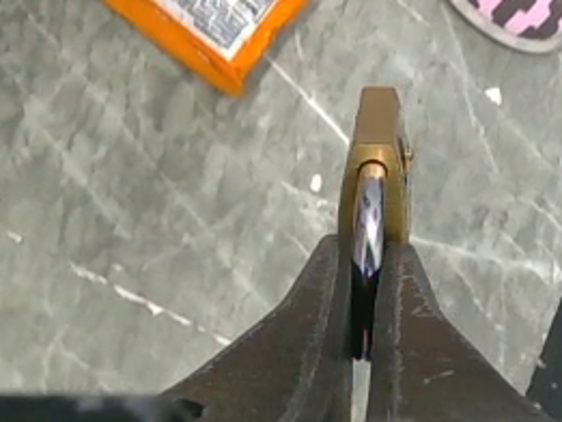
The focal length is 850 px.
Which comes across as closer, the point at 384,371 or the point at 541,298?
the point at 384,371

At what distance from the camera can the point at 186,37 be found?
377mm

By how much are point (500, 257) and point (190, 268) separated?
14.8 cm

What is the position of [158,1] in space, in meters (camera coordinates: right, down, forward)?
(-0.054, -0.094, 0.384)

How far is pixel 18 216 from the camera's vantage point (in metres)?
0.384

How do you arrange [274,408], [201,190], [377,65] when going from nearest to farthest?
[274,408] → [201,190] → [377,65]

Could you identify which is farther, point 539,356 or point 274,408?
point 539,356

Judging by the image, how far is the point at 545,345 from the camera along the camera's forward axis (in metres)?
0.402

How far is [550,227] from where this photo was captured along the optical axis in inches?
16.29

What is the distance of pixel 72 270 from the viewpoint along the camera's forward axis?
0.382 metres

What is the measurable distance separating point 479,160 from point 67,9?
21.1 cm

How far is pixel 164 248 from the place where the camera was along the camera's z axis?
1.275ft

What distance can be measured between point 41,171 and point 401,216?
272 millimetres

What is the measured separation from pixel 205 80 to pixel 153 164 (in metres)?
0.048

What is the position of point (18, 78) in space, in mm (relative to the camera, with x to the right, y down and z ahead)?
(-117, -60, 399)

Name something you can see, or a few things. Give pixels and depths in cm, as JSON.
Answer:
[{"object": "brass padlock", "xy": [375, 177], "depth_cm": 14.4}]

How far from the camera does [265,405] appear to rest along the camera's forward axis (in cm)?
8.0

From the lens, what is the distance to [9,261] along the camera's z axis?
0.380 metres
